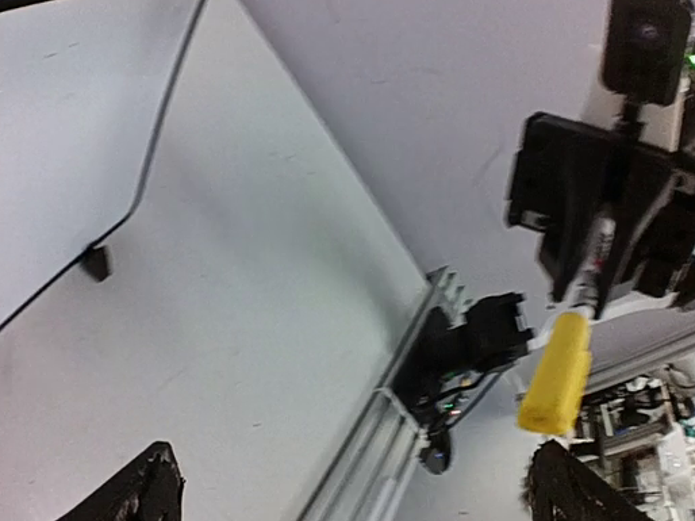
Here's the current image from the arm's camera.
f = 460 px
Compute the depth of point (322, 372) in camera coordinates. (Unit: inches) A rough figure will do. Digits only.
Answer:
19
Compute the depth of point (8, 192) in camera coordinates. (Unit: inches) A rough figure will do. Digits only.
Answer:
7
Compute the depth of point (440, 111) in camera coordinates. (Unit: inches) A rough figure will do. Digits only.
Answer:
25
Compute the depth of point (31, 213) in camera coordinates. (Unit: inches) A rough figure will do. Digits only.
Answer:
8
